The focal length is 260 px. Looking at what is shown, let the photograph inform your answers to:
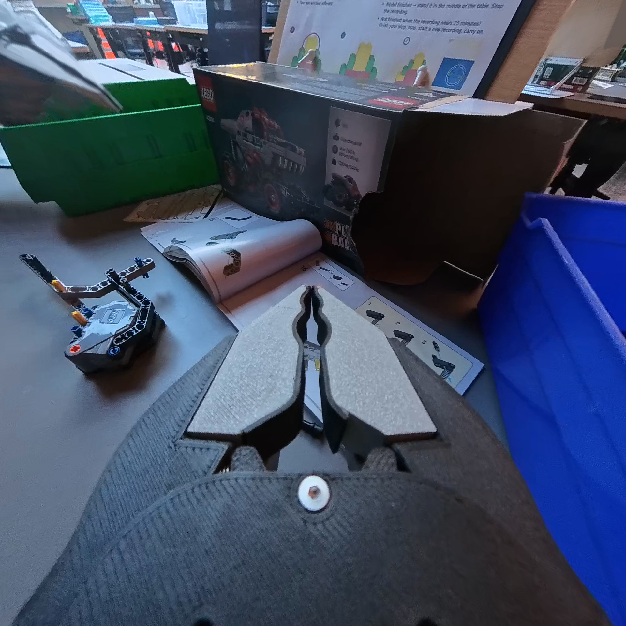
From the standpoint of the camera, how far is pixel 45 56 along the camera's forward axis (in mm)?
316

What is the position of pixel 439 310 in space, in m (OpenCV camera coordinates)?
(0.119, -0.002, 0.246)

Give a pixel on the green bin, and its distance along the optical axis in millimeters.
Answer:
[111,159], 320 millimeters

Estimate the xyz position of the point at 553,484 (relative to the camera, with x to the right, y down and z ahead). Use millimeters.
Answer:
(116, 83, 127)

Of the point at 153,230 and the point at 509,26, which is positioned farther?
the point at 153,230

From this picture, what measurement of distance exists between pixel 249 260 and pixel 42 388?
18.1 centimetres

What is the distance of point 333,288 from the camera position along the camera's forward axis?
0.856 ft

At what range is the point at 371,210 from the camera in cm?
23.7

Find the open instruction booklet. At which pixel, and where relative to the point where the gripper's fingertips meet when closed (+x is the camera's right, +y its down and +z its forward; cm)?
(257, 257), offset (-5.1, -3.8, 9.2)

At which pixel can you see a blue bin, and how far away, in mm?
[558,338], 134 mm

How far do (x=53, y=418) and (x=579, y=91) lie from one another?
6.139 feet

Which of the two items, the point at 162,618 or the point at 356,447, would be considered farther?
the point at 356,447

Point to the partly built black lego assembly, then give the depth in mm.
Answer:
(111, 319), 196 mm

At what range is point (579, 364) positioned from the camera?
0.389 ft

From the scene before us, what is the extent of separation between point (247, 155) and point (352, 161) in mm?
149

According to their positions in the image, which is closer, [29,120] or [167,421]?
[167,421]

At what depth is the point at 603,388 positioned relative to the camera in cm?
10.5

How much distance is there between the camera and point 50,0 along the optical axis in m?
4.078

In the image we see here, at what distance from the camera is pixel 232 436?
0.208 feet

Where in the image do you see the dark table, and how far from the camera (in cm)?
(84, 424), 17.6 cm

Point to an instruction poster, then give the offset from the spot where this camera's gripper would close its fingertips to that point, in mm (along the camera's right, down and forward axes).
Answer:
[390, 40], offset (85, -285, 135)

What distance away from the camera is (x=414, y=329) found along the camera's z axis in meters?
0.230

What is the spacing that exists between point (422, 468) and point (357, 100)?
0.769ft
